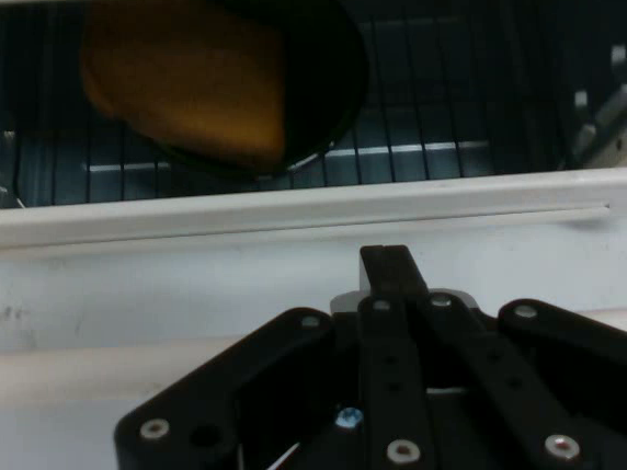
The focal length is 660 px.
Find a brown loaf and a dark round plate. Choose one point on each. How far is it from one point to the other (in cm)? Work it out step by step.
Brown loaf: pixel (190, 70), depth ≈ 41.7 cm
Dark round plate: pixel (326, 54), depth ≈ 44.9 cm
Difference in the image plane ≈ 8.9 cm
Depth difference = 44.9 − 41.7 = 3.2 cm
Total distance = √(difference in the image plane² + depth difference²) = √(8.9² + 3.2²) = 9.5 cm
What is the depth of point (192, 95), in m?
0.413
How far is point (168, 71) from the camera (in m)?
0.409
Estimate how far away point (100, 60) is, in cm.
39.0
